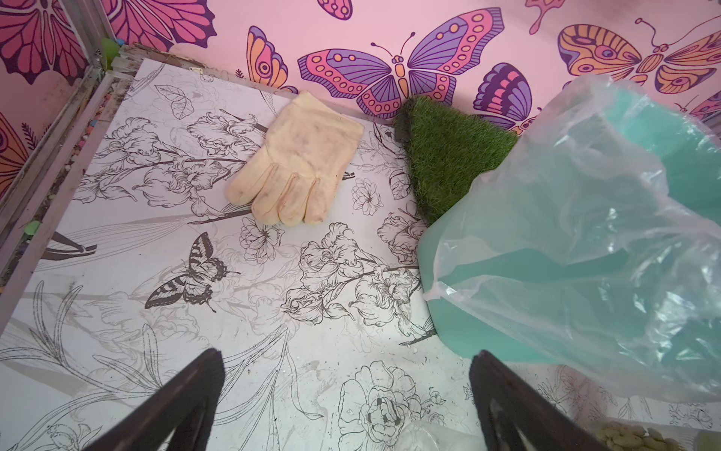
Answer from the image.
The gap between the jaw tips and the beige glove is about 31.9 cm.
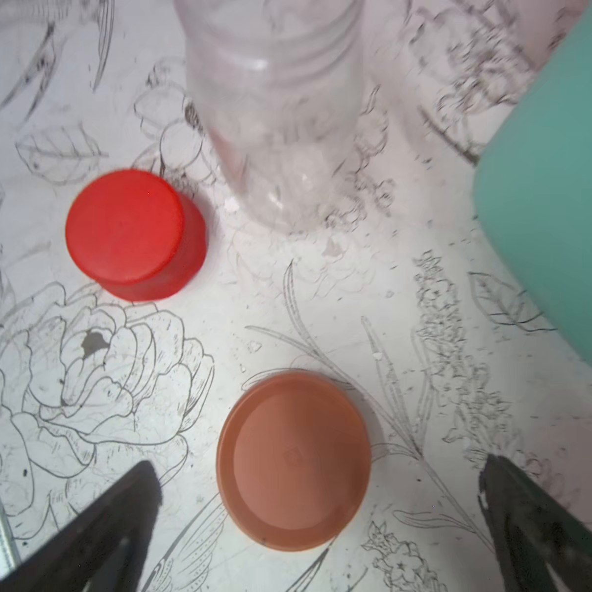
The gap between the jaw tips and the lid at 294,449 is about 8.9 cm.
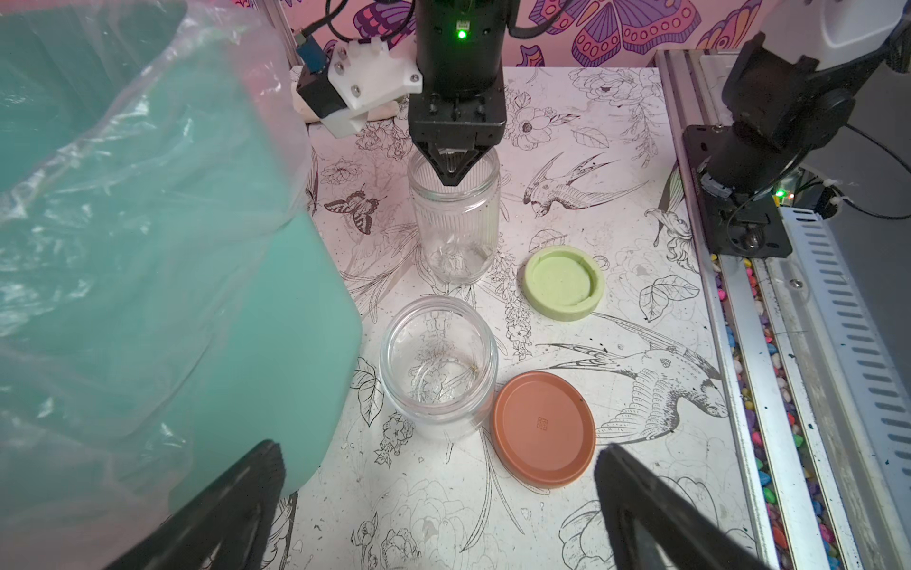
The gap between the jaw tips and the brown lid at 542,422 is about 19.6 cm.
